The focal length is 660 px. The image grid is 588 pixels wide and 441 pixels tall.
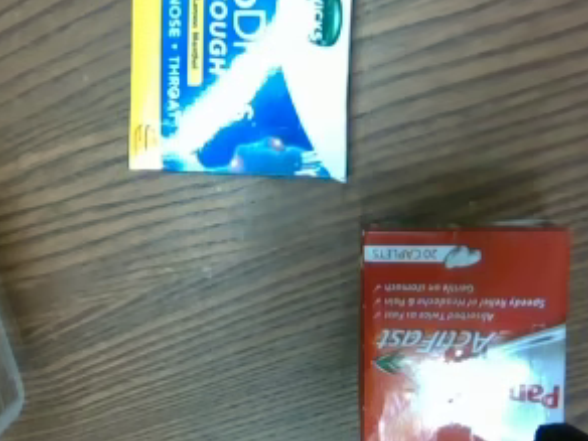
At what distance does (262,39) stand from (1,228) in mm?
146

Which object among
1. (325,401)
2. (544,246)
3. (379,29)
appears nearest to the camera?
(544,246)

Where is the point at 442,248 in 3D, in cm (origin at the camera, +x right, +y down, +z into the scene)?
(5.1, 1.0, 23.8)

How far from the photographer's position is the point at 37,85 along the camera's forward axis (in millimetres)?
269

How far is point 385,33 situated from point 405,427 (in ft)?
0.487

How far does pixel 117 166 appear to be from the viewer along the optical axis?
272 millimetres

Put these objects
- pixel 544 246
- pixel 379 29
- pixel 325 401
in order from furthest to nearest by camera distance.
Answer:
pixel 325 401, pixel 379 29, pixel 544 246

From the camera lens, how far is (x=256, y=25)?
231 mm

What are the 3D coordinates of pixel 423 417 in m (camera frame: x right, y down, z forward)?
(0.046, 0.072, 0.245)

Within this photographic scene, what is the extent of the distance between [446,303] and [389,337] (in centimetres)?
2.3

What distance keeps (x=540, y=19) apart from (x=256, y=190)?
123mm

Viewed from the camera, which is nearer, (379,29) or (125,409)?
(379,29)

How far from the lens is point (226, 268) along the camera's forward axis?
0.275 m

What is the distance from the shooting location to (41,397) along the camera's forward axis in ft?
0.950

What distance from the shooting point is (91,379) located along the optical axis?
286 mm

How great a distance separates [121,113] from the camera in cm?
26.8

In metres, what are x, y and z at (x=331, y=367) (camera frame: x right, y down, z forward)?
(0.015, 0.062, 0.279)

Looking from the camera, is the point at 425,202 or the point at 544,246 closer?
the point at 544,246

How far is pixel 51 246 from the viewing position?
10.97 inches

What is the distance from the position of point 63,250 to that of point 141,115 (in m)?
0.079

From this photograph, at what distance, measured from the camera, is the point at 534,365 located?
0.241 metres

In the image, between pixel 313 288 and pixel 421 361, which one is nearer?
pixel 421 361

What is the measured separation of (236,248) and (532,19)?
0.467ft
